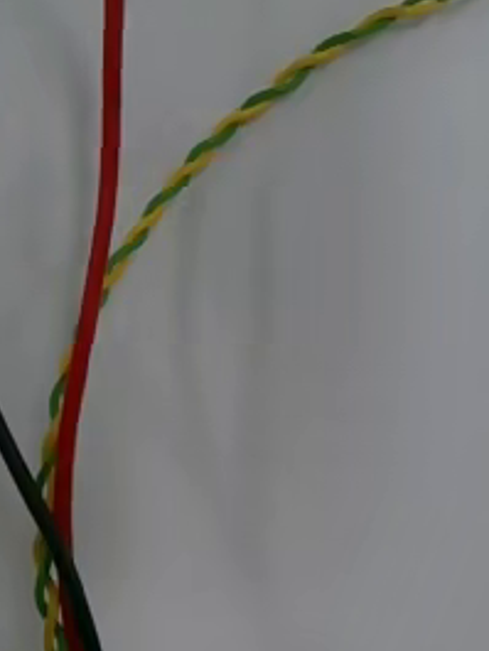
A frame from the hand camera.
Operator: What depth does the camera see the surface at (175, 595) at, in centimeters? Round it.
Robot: 13 cm
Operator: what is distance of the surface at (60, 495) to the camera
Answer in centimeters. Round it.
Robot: 12 cm
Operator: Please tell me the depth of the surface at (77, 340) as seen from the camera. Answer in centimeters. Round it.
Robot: 12 cm
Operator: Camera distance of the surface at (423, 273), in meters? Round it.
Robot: 0.12 m
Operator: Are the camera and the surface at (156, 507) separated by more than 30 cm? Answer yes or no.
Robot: No
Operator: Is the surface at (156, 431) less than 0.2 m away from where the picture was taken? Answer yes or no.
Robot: Yes
